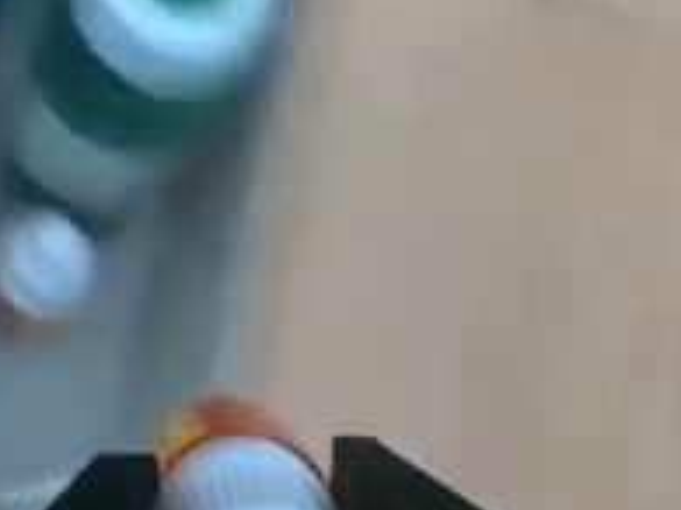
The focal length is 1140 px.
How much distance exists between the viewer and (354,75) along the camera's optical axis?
0.927 feet

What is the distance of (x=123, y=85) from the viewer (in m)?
0.165

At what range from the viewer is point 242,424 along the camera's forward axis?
10.6cm

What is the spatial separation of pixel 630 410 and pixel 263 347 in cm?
9.7

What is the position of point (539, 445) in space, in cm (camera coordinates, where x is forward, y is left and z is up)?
(28.1, -4.6, -4.6)

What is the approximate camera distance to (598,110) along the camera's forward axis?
0.310 meters

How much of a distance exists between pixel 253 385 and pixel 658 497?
107 mm

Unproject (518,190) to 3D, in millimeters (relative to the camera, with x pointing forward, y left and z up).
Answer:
(295, -42, 16)

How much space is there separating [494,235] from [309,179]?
50 mm

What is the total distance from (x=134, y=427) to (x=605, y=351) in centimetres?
12.3

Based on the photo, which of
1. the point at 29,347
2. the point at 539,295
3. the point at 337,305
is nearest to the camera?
the point at 29,347

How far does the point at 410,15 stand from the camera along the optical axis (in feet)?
0.961

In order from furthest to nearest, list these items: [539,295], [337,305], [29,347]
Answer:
[539,295] > [337,305] > [29,347]

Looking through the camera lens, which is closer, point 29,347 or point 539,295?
point 29,347

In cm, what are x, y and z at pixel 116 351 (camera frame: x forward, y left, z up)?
(24.1, 4.9, -2.1)

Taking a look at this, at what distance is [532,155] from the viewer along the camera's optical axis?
29.9cm

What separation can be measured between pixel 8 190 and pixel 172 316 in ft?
0.150

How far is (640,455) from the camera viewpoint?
0.959 feet

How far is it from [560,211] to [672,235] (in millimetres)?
33

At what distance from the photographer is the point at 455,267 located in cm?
28.3

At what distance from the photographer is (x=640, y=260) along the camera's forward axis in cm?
30.5
